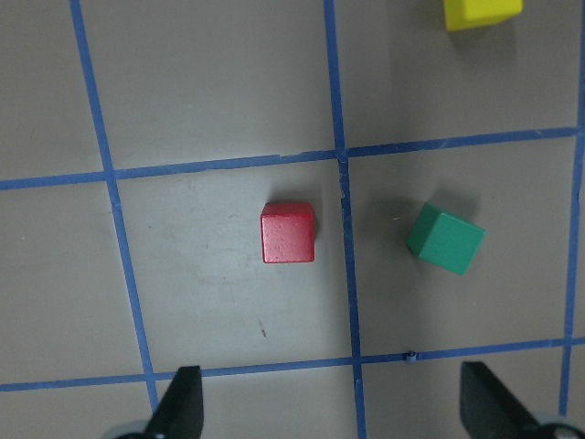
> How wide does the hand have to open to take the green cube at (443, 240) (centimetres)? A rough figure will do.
6 centimetres.
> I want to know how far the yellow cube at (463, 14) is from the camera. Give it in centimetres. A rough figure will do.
36 centimetres.
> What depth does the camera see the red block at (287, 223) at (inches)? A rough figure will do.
15 inches.
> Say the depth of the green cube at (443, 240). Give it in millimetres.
395 millimetres.
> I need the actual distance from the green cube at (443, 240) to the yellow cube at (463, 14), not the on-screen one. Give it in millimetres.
195 millimetres.
